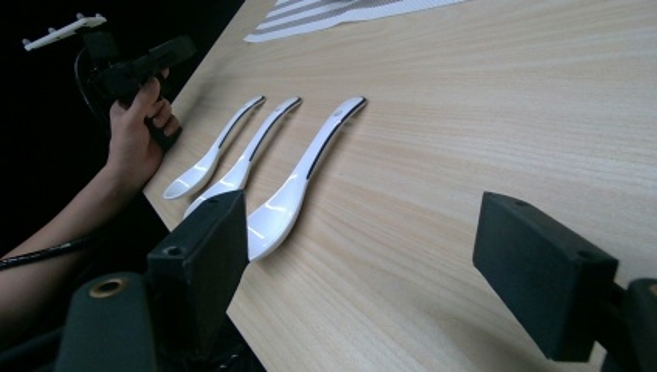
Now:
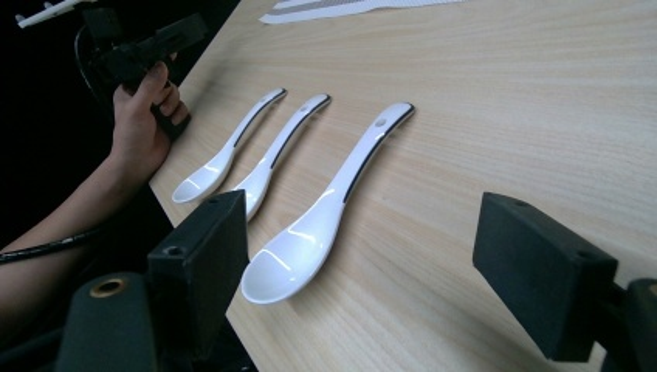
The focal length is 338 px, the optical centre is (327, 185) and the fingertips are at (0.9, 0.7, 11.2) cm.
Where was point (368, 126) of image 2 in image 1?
[328, 118]
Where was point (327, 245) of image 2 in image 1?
[293, 215]
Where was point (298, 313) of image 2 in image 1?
[270, 276]
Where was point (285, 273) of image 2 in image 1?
[259, 241]
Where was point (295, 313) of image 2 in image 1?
[267, 277]
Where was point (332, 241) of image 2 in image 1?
[297, 211]
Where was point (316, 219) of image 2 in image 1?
[285, 197]
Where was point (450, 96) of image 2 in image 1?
[394, 88]
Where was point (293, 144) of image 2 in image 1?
[269, 141]
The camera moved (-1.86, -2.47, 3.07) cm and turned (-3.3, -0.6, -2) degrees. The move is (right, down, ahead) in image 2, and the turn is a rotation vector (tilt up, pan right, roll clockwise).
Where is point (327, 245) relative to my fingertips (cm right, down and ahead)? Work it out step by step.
In image 1: (293, 215)
Lens distortion: small
Without the rotation = (293, 215) rotated by (3.3, 0.6, 2) degrees = (296, 194)
Shift in y = 194 − 245 = -51 px
Pixels from centre = 194 − 185 = 9 px
Depth = (focal length × move down − pixels from centre × move ahead) ÷ shift = (338 × (-2.47) − 9 × 3.07) ÷ (-51) = (-834.86 − 27.63) ÷ (-51) = -862.49 ÷ (-51) = 16.9 cm
Right of the camera = (x − centre x) × depth ÷ focal length = (327 − 327) × 16.9 ÷ 338 = 0.0 cm
Down from the camera = (y − centre y) × depth ÷ focal length = (245 − 185) × 16.9 ÷ 338 = 3.0 cm
From the fingertips = (right, down, depth) − fingertips = (0.0, 3.0, 16.9) − (0.9, 0.7, 11.2) = (-0.9, 2.3, 5.7) cm
Between the fingers? no
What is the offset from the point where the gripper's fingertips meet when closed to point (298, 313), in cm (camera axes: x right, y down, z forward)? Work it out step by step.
In image 1: (270, 276)
Lens distortion: small
Without the rotation = (270, 276) rotated by (3.3, 0.6, 2) degrees = (272, 253)
Shift in y = 253 − 313 = -60 px
Pixels from centre = 253 − 185 = 68 px
Depth = (focal length × move down − pixels from centre × move ahead) ÷ shift = (338 × (-2.47) − 68 × 3.07) ÷ (-60) = (-834.86 − 208.76) ÷ (-60) = -1043.62 ÷ (-60) = 17.4 cm
Right of the camera = (x − centre x) × depth ÷ focal length = (298 − 327) × 17.4 ÷ 338 = -1.5 cm
Down from the camera = (y − centre y) × depth ÷ focal length = (313 − 185) × 17.4 ÷ 338 = 6.6 cm
From the fingertips = (right, down, depth) − fingertips = (-1.5, 6.6, 17.4) − (0.9, 0.7, 11.2) = (-2.4, 5.9, 6.2) cm
Between the fingers? no
